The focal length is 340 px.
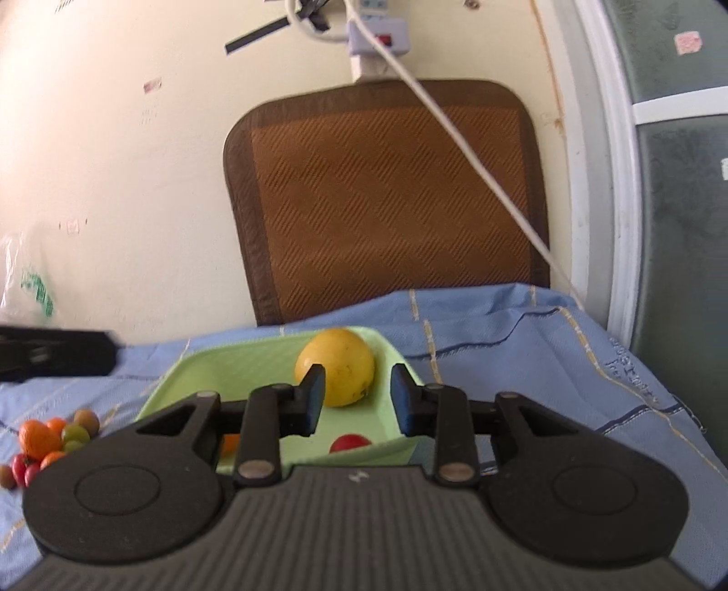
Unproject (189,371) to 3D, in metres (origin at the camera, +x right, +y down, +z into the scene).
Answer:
(-0.141, 0.065, 0.255)

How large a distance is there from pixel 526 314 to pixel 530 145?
0.689 ft

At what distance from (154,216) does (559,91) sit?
1.882 feet

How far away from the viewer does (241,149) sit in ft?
1.14

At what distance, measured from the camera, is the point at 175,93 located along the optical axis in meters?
0.35

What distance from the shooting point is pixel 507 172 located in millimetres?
359

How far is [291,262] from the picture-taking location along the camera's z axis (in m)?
0.39

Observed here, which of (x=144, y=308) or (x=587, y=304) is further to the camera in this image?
(x=144, y=308)

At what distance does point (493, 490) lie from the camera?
49mm

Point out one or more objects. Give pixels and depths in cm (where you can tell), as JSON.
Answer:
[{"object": "small red tomato", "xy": [349, 443]}, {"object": "yellow fruit", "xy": [339, 366], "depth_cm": 23.3}, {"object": "light green tray", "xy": [182, 368], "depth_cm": 24.8}, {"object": "white cable", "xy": [470, 154]}]

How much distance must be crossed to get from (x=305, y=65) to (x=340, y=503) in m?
0.43

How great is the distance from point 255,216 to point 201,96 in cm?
18.8

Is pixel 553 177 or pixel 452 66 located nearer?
pixel 452 66

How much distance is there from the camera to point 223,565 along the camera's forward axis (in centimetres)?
3.1

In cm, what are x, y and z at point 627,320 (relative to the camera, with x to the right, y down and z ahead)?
(30.4, 3.1, 29.3)

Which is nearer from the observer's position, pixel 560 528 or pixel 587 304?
pixel 560 528

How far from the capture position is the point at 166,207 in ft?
1.29

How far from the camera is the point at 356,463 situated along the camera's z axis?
13.5cm
